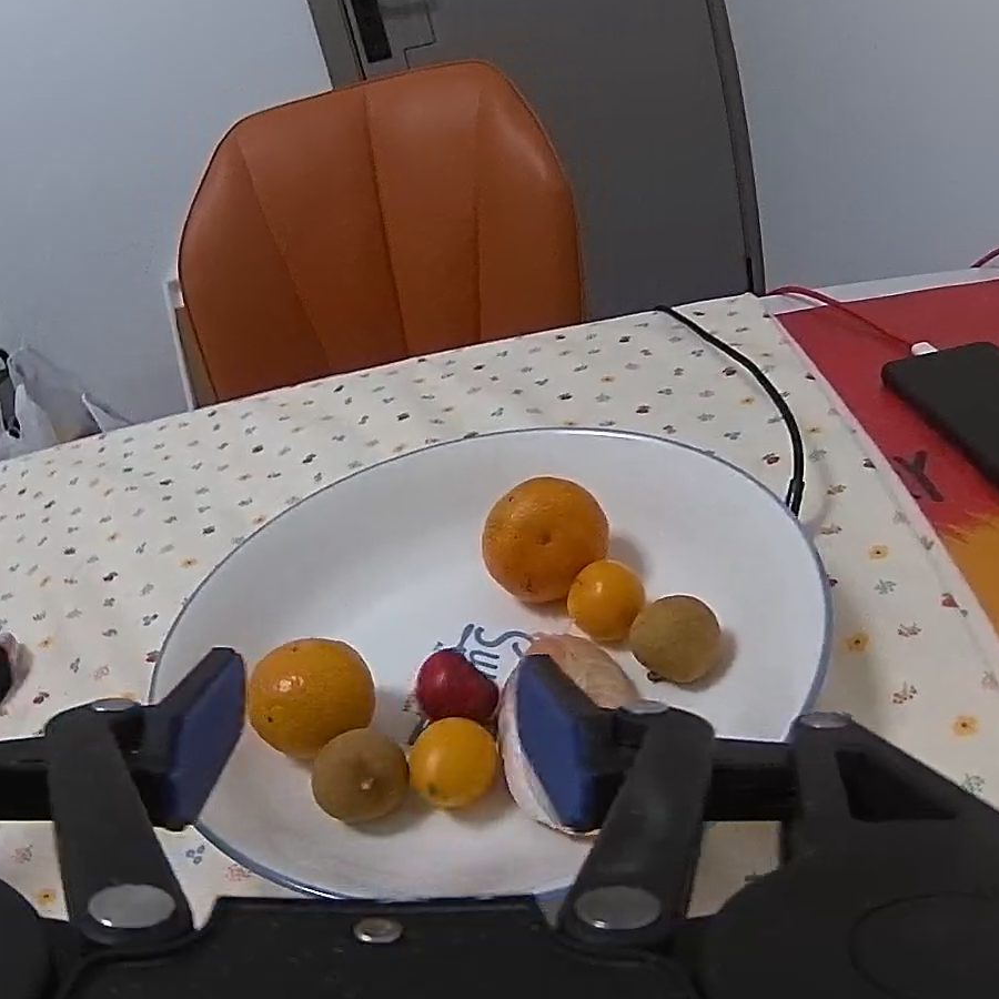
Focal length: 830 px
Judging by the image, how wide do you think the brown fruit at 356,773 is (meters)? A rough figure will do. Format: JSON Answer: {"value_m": 0.03}
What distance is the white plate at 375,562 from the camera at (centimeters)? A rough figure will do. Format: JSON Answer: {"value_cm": 32}
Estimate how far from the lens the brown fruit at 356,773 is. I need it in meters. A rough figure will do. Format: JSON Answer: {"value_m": 0.21}
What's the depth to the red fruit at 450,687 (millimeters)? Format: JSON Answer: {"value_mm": 234}
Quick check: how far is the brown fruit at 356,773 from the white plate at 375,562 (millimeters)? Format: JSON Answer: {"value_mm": 114}
